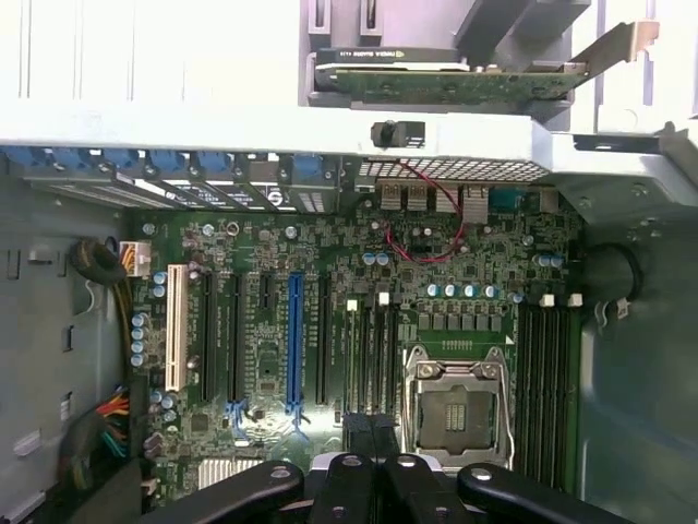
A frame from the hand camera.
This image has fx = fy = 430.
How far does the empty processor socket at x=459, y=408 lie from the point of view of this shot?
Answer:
12.3 inches.
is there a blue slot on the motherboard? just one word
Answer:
yes
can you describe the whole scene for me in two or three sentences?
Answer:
this is a view into an open metal computer case with a green motherboard inside, full of slots, connectors and small components. a separate card with a metal bracket is lying outside the case at the top. black gripper parts reach in from the bottom edge.
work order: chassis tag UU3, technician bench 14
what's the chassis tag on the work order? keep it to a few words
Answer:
chassis tag UU3
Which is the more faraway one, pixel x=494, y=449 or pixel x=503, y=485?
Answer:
Pixel x=494, y=449.
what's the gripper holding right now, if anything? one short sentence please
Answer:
it doesn't seem to be holding anything.
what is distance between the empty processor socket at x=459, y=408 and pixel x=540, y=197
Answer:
6.3 inches.
